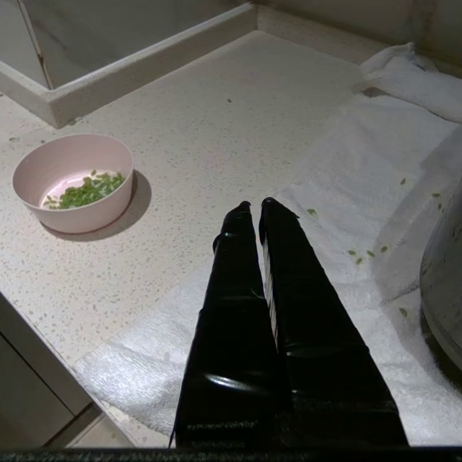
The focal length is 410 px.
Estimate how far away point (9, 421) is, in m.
0.835
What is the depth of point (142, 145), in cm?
51.3
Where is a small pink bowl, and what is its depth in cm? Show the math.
Pixel: (52, 169)
Endpoints: (13, 183), (131, 183)
Span in pixels = 131 − 13 = 118 px
Real span ≈ 12.0 cm
Distance = focal length × real span / span in pixels = 410 × 12.0 / 118 = 41.7 cm
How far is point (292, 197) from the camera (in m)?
0.438
